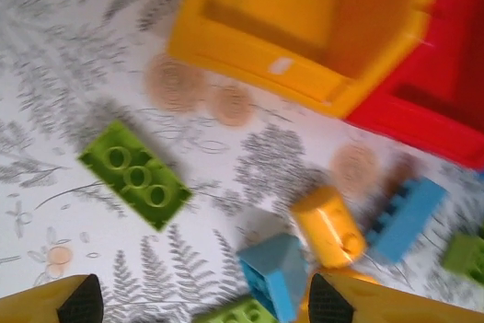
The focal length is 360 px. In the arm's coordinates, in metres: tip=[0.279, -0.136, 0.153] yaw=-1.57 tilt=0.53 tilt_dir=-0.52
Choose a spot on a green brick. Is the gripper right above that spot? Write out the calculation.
Green brick: pixel (133, 174)
Going straight down, the gripper lands at: (147, 220)
Error right in the picture ≈ -0.007 m
Error up in the picture ≈ 0.027 m
Picture right, in the arm's axes = (cos(yaw), sin(yaw)) = (cos(-1.57), sin(-1.57)) = (0.001, -1.000)
Picture up, in the arm's axes = (-sin(yaw), cos(yaw)) = (1.000, 0.001)
Move = error right × picture right + error up × picture up = -0.007 × (0.001, -1.000) + 0.027 × (1.000, 0.001) = (0.027, 0.007) m
Target = tip + move = (0.279, -0.136) + (0.027, 0.007) = (0.306, -0.129) m
Distance to move = √(0.027² + 0.007²) = 0.028 m
Lined up (within 0.02 m)? 0.028 ≥ 0.02, so no
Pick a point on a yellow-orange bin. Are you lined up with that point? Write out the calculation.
Yellow-orange bin: pixel (306, 12)
Going straight down, the gripper lands at: (147, 220)
Error right in the picture ≈ 0.116 m
Error up in the picture ≈ 0.137 m
Picture right, in the arm's axes = (cos(yaw), sin(yaw)) = (cos(-1.57), sin(-1.57)) = (0.001, -1.000)
Picture up, in the arm's axes = (-sin(yaw), cos(yaw)) = (1.000, 0.001)
Move = error right × picture right + error up × picture up = 0.116 × (0.001, -1.000) + 0.137 × (1.000, 0.001) = (0.137, -0.116) m
Target = tip + move = (0.279, -0.136) + (0.137, -0.116) = (0.416, -0.252) m
Distance to move = √(0.137² + (-0.116)²) = 0.180 m
Lined up (within 0.02 m)? 0.180 ≥ 0.02, so no
